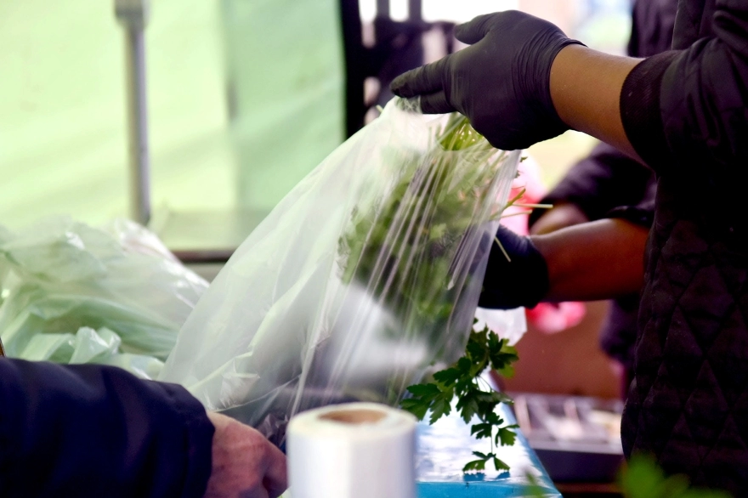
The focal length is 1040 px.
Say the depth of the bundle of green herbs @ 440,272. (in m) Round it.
1.02

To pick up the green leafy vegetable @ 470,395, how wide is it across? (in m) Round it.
0.11

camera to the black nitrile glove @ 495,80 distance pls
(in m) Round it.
0.97

